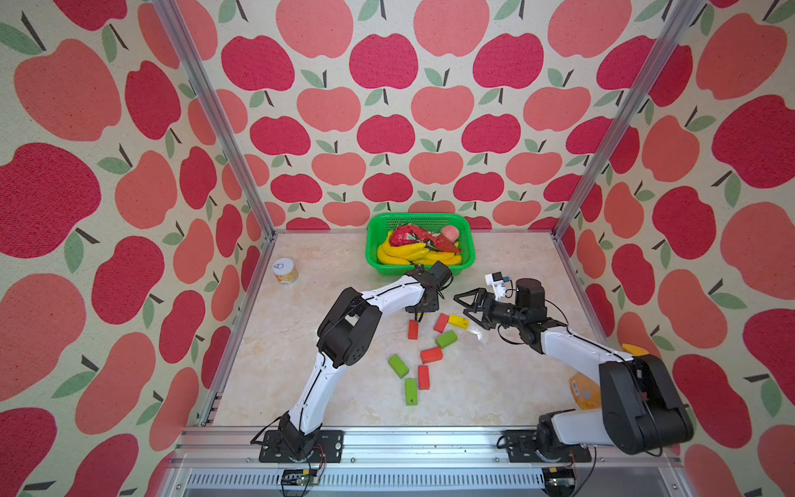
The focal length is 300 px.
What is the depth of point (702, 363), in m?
0.67
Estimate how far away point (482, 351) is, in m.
0.92
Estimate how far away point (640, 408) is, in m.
0.43
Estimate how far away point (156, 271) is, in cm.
68.6
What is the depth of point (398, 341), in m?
0.94
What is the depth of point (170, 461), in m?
0.75
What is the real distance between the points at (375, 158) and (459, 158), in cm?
28.8
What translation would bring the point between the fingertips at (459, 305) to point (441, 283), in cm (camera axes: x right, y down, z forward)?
-5.5, -6.6, -3.0
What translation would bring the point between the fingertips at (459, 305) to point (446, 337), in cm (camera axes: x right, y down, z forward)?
-2.5, 10.8, 6.4
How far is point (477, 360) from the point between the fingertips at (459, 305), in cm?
18.6
